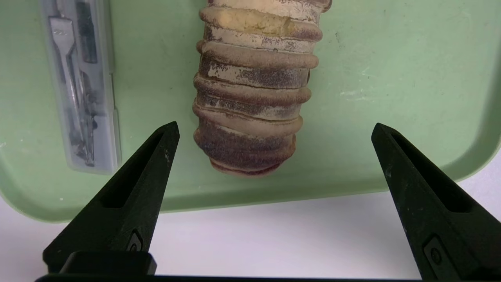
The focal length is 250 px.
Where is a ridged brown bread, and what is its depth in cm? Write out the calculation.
Location: (252, 94)
Edges: (193, 80), (309, 89)
Span in the image = sqrt((309 - 193)^2 + (89 - 80)^2) = 116 px
True span: about 6.6 cm
Distance from the camera = focal length * true span / span in the image = 250 * 6.6 / 116 = 14.2 cm
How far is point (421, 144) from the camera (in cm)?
18.8
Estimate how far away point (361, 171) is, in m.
0.20
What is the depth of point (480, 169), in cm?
18.5
